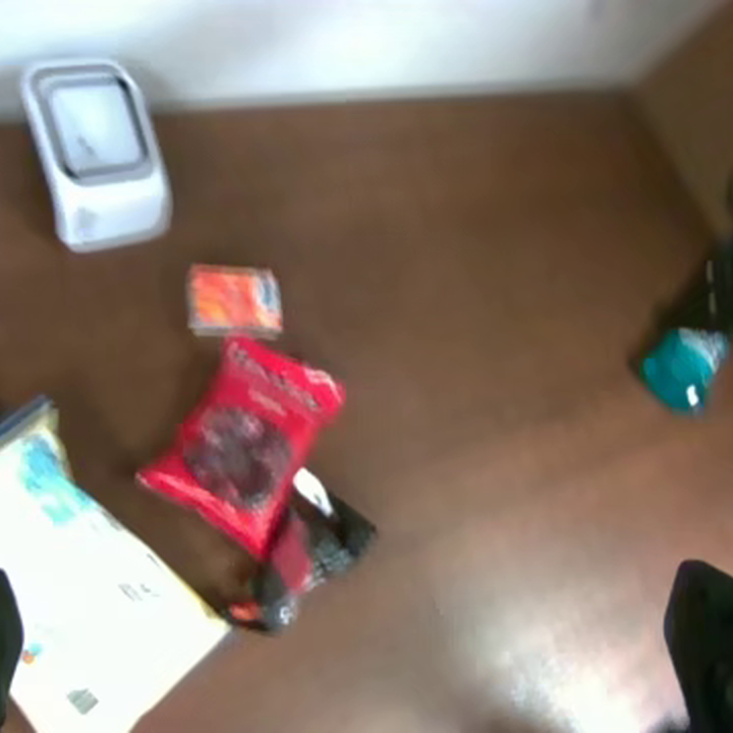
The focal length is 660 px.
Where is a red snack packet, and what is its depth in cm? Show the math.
Location: (245, 440)
Edges: (202, 514), (298, 363)
Size in the image = sqrt((298 - 202)^2 + (514 - 363)^2) = 179 px
True size: about 14.8 cm
Depth = focal length * true size / size in the image = 660 * 14.8 / 179 = 54.6 cm
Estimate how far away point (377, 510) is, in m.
0.585
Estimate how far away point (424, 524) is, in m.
0.598
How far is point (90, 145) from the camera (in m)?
0.519
